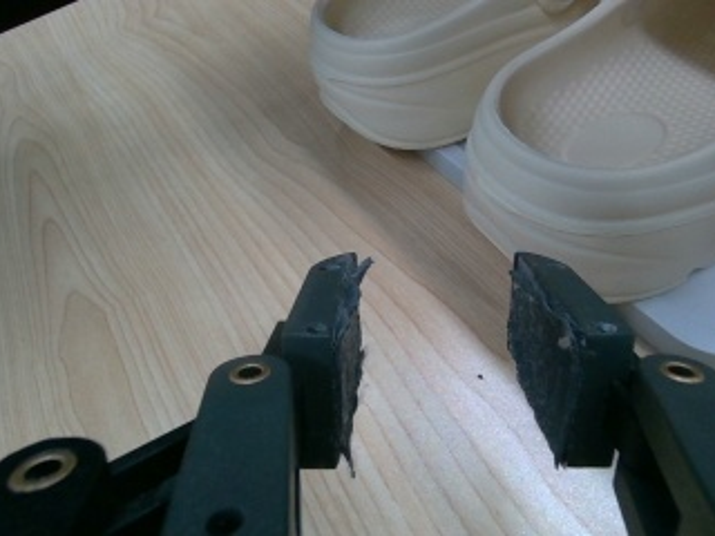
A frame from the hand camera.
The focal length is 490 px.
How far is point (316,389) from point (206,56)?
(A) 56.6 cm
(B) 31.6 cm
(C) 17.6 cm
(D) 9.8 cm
(B) 31.6 cm
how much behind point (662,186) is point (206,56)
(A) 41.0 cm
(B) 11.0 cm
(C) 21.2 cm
(C) 21.2 cm
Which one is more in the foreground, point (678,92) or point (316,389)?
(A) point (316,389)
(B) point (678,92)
(A) point (316,389)
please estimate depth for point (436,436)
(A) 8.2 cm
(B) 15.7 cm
(B) 15.7 cm
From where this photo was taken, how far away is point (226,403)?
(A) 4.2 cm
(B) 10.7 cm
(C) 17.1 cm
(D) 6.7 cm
(D) 6.7 cm
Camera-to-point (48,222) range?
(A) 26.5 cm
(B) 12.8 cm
(A) 26.5 cm
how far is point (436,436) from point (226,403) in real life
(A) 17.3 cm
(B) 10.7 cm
(B) 10.7 cm
